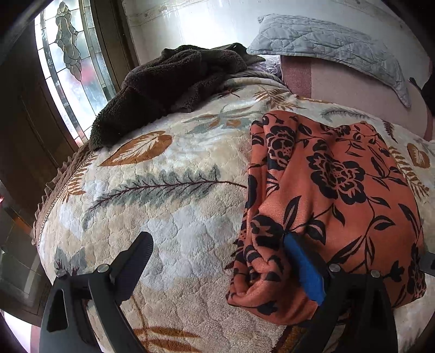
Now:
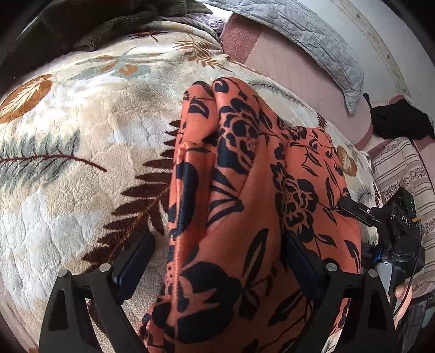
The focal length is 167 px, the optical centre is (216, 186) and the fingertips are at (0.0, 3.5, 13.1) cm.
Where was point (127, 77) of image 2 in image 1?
[237, 128]
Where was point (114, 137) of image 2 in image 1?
[246, 166]
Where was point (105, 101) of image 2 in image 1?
[231, 144]
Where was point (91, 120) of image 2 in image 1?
[225, 157]
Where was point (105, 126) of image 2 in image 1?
[237, 160]
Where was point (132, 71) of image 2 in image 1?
[238, 124]
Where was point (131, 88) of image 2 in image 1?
[246, 134]
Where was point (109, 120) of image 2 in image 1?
[239, 156]
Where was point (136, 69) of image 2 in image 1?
[239, 122]
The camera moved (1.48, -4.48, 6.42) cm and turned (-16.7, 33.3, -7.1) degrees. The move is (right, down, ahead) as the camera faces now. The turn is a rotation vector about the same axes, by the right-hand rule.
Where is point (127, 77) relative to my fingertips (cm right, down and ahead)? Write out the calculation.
In image 1: (237, 128)
Lens distortion: too large to triangulate
Depth by eye ≈ 14.2 cm
Right of the camera ≈ -10.4 cm
Down from the camera ≈ -12.7 cm
From the fingertips = (right, down, depth) - fingertips = (-10.4, -12.7, 14.2) - (0.0, 3.5, 13.1) = (-10.4, -16.2, 1.1) cm
Between the fingers? no
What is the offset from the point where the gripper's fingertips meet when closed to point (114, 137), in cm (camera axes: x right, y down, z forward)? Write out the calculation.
In image 1: (246, 166)
Lens distortion: too large to triangulate
Depth by eye ≈ 11.9 cm
Right of the camera ≈ -8.8 cm
Down from the camera ≈ -4.2 cm
From the fingertips = (right, down, depth) - fingertips = (-8.8, -4.2, 11.9) - (0.0, 3.5, 13.1) = (-8.8, -7.7, -1.2) cm
Between the fingers? no
